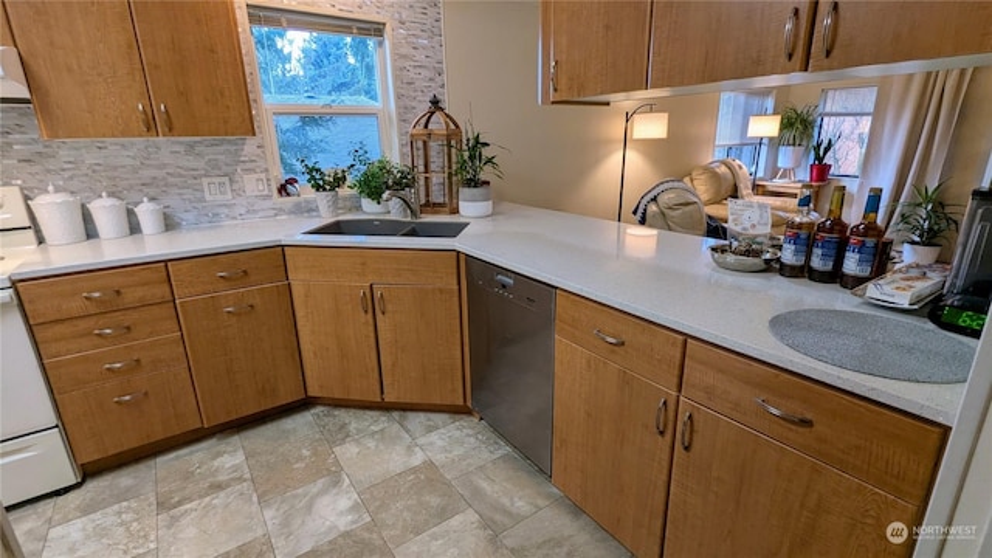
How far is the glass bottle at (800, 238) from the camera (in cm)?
139.5
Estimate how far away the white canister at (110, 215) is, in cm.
208.0
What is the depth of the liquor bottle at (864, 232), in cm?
125.6
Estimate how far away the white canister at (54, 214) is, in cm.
195.9
